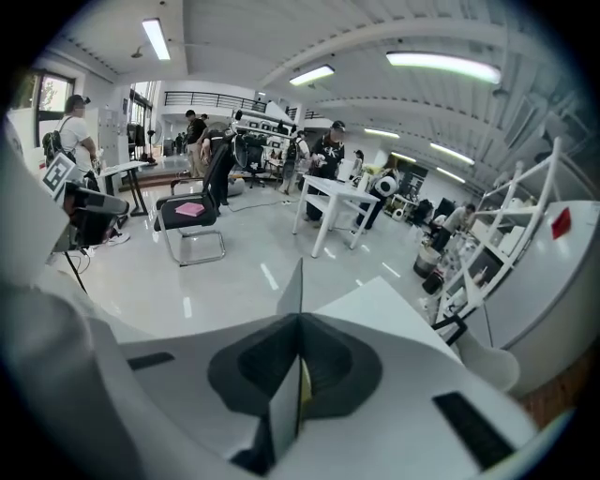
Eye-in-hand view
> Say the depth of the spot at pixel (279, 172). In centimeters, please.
The spot at pixel (279, 172) sits about 359.8 cm away.
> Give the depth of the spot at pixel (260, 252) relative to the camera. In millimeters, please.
I'd say 1506 mm.
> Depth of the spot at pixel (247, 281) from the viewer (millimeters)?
1158 mm from the camera.
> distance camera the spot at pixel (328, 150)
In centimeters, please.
172.3 cm from the camera.
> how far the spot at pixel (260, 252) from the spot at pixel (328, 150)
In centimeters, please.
I get 161.1 cm.
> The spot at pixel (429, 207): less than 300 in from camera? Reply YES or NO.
YES.
